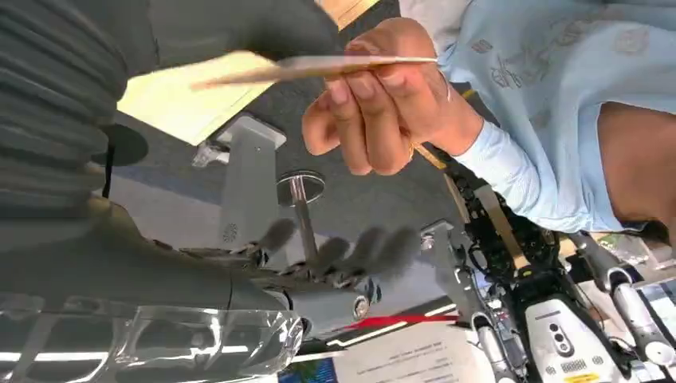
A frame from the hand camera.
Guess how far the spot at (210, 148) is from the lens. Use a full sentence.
From the viewpoint of this photo, the spot at (210, 148) is 1.61 m away.
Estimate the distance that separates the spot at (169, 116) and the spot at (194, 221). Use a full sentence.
A string stretched from the spot at (169, 116) to the spot at (194, 221) would measure 1.80 m.
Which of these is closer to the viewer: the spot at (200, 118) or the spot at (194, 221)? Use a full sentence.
In the depth comparison of the spot at (200, 118) and the spot at (194, 221), the closer one is the spot at (200, 118).
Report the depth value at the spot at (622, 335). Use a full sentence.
The image puts the spot at (622, 335) at a depth of 1.44 m.
